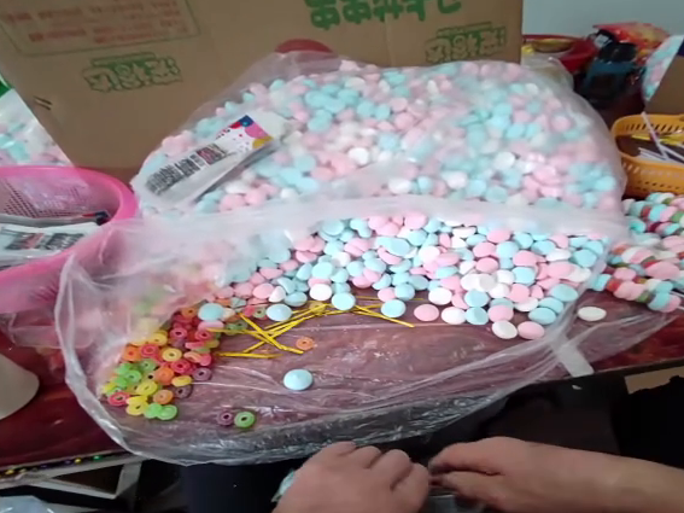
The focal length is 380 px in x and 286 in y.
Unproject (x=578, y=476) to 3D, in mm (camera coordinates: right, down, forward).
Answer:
(132, 161, 184)

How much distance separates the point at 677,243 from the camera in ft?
1.461

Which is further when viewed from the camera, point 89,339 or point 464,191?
point 464,191

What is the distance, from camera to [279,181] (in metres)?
0.473

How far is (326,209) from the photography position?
0.440 meters

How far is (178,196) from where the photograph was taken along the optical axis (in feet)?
1.445

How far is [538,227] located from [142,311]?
1.482 ft

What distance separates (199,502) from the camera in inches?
12.28

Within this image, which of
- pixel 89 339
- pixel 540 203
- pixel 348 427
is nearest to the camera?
pixel 348 427

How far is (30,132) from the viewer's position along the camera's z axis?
0.602m

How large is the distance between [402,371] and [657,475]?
0.215 m

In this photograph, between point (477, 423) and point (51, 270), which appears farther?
point (477, 423)

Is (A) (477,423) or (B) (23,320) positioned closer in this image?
(B) (23,320)

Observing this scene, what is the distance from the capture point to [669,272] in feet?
1.374

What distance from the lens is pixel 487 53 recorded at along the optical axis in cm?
65.3

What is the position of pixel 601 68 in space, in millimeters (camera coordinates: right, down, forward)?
(564, -530, 875)

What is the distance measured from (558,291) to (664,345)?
125mm

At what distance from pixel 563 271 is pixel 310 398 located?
1.082 feet

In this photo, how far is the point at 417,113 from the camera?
1.620 ft

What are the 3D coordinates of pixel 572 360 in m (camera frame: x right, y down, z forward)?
(0.230, 0.137, 0.351)

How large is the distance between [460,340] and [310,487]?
9.20 inches

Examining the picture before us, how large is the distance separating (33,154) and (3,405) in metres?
0.455

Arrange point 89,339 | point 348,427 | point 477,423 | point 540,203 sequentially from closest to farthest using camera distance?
1. point 348,427
2. point 89,339
3. point 540,203
4. point 477,423
